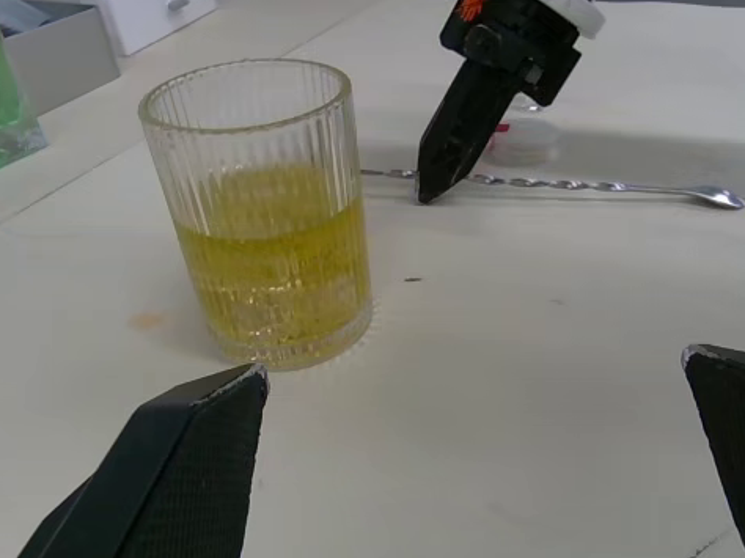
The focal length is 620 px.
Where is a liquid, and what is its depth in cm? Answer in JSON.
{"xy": [282, 275], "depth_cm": 21.4}
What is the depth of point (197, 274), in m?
0.226
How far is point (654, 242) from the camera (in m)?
0.293
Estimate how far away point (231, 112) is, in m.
0.229
